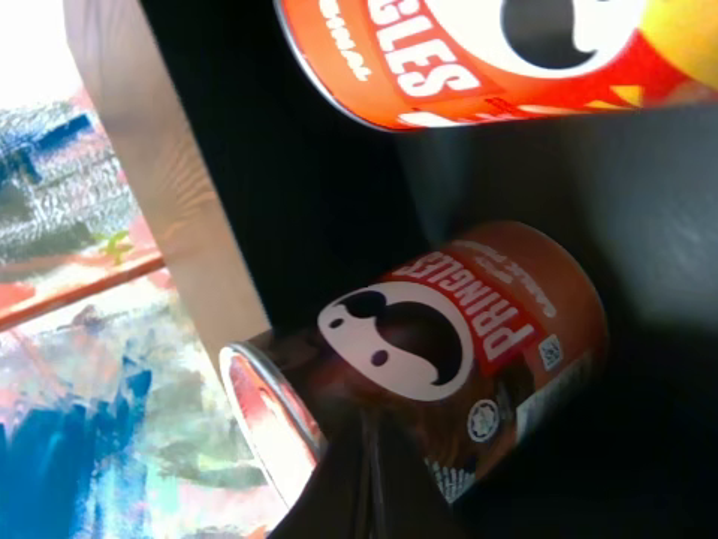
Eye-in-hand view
sensor-to-spot at pixel 261,500 distance (centimeters):
114
spatial distance the spot at pixel 6,24 to the spot at pixel 210,220 (centimeters):
77
farther item, the spot at pixel 180,378 vs the spot at pixel 337,186:
spot at pixel 180,378
